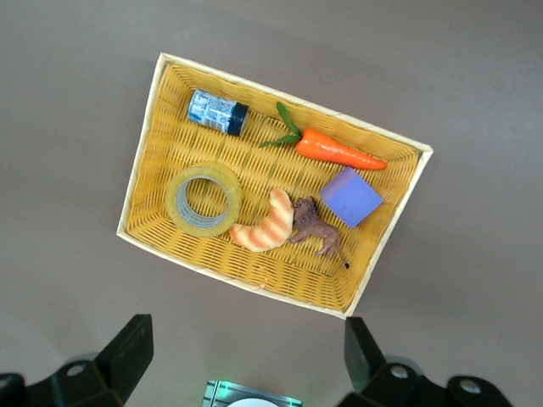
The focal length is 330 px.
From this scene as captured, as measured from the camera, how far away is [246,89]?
0.436 metres

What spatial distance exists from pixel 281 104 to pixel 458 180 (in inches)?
12.01

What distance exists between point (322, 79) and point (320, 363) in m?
0.498

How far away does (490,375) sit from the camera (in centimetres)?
59.6

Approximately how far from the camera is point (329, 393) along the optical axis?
62.6 cm

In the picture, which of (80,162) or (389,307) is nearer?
(80,162)

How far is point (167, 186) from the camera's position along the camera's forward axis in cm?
48.5

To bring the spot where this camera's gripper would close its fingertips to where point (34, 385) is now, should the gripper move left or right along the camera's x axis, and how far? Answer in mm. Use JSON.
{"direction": "left", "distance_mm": 68}

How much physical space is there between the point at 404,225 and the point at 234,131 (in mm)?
311

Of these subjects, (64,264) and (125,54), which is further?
(64,264)

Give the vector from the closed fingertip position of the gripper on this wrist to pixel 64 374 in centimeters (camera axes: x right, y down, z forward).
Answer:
(-5.5, -0.7, -6.2)

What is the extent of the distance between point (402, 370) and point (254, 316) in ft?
1.692

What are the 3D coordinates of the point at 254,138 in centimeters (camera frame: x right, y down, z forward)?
(-3.0, -10.3, 51.0)

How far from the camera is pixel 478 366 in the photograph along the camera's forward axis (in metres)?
0.594

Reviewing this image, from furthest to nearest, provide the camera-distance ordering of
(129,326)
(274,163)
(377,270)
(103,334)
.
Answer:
(103,334) > (377,270) > (274,163) > (129,326)

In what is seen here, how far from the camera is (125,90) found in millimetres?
503

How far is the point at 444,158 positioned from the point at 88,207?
0.585 m

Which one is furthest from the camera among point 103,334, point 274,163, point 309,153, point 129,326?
point 103,334

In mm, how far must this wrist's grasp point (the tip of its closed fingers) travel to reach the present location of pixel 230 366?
525

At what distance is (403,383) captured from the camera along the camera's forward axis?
9.8 centimetres

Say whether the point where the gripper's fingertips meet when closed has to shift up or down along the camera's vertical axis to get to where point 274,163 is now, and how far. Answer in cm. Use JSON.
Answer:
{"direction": "up", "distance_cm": 12.5}

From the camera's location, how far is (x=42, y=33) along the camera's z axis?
48.7cm

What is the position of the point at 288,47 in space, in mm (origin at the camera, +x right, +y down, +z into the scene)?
(21, -231, 478)

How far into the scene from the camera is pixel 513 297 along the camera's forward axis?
0.557 metres

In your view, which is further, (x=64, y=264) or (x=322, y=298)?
(x=64, y=264)

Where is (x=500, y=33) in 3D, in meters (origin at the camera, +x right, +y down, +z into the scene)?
(0.321, -0.243, 0.462)

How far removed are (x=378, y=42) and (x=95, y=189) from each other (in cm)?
50.1
